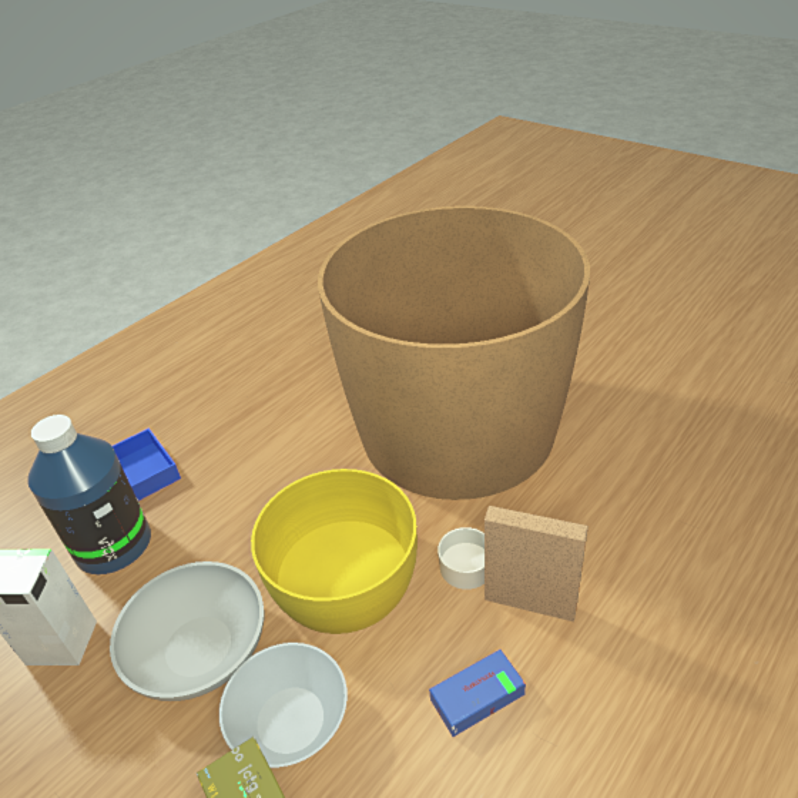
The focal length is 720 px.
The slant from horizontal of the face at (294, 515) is 81 degrees.
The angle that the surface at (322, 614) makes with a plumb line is 4 degrees.
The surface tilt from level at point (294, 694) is 2 degrees.
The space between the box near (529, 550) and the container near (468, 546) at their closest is 0.004 m.
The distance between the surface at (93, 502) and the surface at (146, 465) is 0.150 m.
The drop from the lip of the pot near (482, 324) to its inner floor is 0.185 m.
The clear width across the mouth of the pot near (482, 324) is 0.221 m.
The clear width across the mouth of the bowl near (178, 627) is 0.109 m.
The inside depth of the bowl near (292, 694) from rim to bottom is 0.027 m.
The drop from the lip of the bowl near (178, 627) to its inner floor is 0.031 m.
